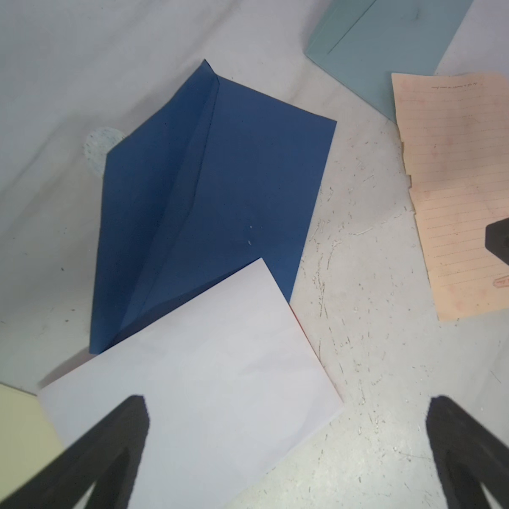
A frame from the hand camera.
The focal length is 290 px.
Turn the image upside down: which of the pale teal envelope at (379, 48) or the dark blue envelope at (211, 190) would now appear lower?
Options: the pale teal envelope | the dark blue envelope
the pale teal envelope
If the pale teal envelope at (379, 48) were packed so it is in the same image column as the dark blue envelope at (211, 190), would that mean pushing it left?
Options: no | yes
yes
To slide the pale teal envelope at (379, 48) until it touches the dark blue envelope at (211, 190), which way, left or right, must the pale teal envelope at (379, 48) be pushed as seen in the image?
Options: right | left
left
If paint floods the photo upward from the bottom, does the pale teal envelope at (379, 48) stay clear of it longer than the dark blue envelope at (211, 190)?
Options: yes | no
yes
